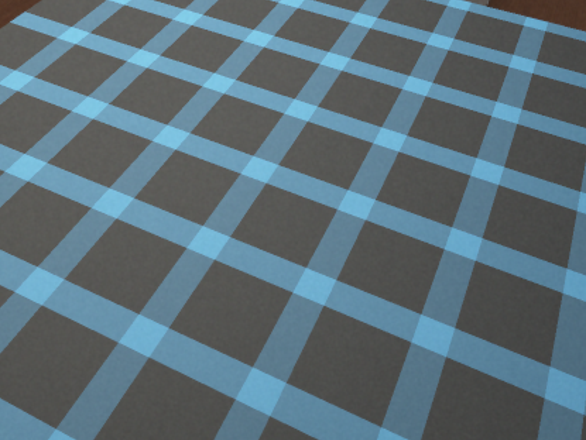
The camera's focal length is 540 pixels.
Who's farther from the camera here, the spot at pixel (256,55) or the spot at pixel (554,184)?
the spot at pixel (256,55)
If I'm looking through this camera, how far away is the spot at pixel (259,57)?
321 mm
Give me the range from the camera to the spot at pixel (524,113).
301 mm
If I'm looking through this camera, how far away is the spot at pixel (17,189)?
244 mm
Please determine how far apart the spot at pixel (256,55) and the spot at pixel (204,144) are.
81 mm
